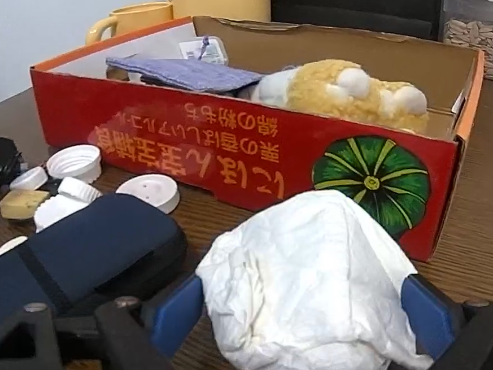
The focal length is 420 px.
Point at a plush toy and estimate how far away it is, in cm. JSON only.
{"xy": [337, 88], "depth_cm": 24.1}
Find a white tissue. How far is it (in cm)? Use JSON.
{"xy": [302, 287], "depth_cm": 12.2}
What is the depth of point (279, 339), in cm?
11.3
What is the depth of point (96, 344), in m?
0.082
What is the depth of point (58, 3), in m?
0.972
